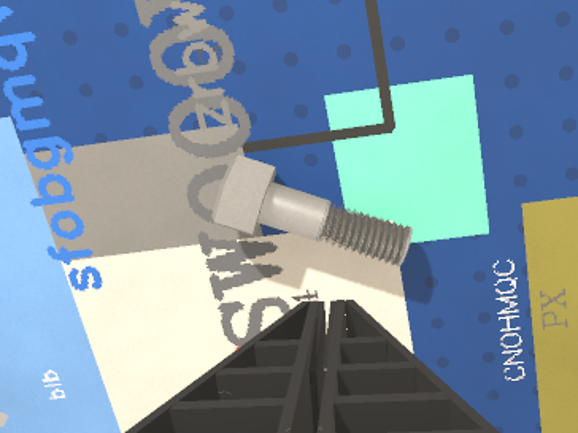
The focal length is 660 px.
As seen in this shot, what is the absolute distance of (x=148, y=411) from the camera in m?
0.23

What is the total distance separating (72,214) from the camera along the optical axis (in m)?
0.20

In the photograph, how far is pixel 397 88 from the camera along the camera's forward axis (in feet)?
0.57

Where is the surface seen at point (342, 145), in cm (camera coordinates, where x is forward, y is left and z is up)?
(18.3, -1.5, 2.0)

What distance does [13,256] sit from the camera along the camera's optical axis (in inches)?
8.39

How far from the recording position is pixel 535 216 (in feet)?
0.60

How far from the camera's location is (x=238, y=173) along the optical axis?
0.17m

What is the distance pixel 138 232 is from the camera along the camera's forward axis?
0.20 m

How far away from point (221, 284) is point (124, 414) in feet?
0.20

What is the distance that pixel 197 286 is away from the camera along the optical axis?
0.21 metres

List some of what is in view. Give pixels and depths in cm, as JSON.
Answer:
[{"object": "bolt", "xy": [302, 213], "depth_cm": 17.7}]

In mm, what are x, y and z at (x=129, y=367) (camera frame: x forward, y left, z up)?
(224, 50, -48)
